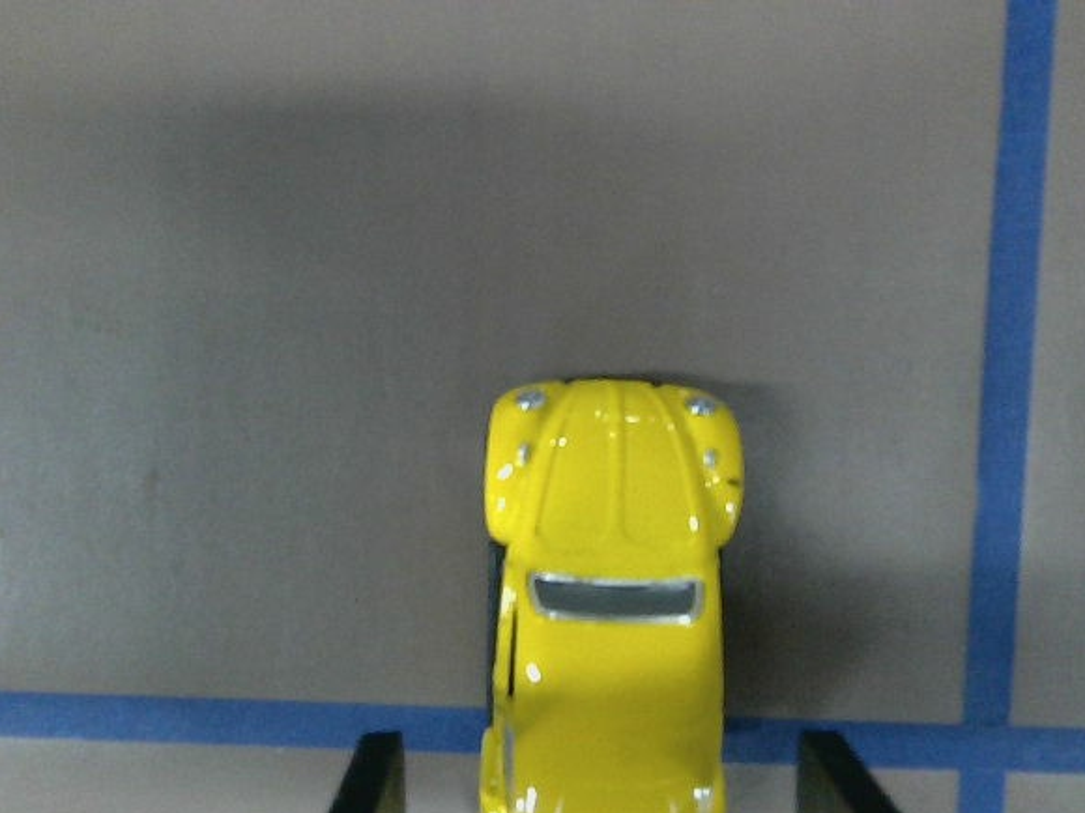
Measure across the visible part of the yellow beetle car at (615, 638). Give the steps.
Real size ~ 4.2 cm
Edge pixels: (497, 637), (721, 640)
Size in pixels = sqrt((721 - 497)**2 + (640 - 637)**2) = 224 px
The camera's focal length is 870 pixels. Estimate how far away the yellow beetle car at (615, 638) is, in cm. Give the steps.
Distance = focal length * real size / size in pixels = 870 * 4.2 / 224 = 16.3 cm
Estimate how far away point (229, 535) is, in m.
0.193
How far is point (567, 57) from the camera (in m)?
0.183
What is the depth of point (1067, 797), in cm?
19.3
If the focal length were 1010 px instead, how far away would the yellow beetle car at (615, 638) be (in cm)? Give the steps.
Distance = focal length * real size / size in pixels = 1010 * 4.2 / 224 = 18.9 cm
